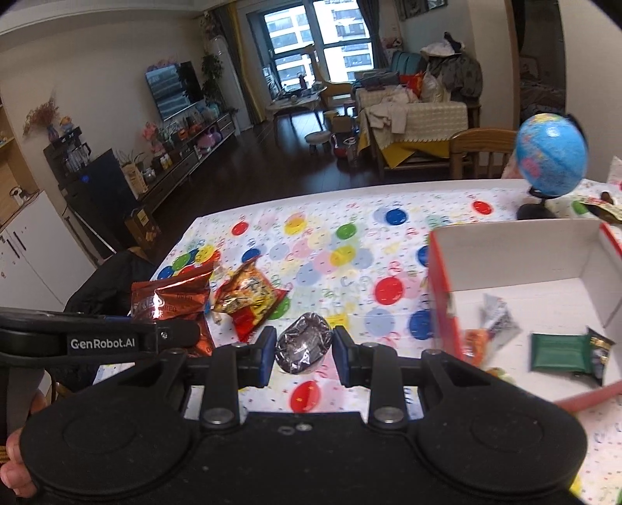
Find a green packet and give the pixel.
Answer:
[560,352]

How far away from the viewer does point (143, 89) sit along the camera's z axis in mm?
2545

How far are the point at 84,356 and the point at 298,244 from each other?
0.449 meters

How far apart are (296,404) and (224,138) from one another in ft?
13.897

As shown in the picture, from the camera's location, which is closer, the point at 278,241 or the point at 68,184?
the point at 278,241

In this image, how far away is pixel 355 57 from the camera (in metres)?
3.803

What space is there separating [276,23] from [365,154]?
11.330 feet

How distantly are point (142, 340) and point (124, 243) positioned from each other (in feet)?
8.082

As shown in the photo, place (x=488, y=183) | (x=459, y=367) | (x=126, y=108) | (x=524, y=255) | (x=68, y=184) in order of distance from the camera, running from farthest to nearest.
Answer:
(x=126, y=108) → (x=68, y=184) → (x=488, y=183) → (x=524, y=255) → (x=459, y=367)

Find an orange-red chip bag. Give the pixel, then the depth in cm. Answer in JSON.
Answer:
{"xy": [249, 295], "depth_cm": 37.1}

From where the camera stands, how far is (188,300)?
0.198m

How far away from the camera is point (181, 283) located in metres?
0.197

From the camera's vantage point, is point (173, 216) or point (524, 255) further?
point (173, 216)

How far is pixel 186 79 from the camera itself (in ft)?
10.691

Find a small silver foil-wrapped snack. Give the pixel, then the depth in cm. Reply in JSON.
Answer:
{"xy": [301, 344], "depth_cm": 12.4}

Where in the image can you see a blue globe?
[552, 155]

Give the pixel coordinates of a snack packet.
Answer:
(601, 208)

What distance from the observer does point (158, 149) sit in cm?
281.6

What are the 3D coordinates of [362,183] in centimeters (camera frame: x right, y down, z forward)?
(43.7, -62.6, 215.1)

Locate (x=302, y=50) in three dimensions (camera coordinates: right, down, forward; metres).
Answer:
(-0.059, -3.557, 3.839)

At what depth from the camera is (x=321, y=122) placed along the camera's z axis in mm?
3558

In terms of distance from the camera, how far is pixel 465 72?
141.8 centimetres
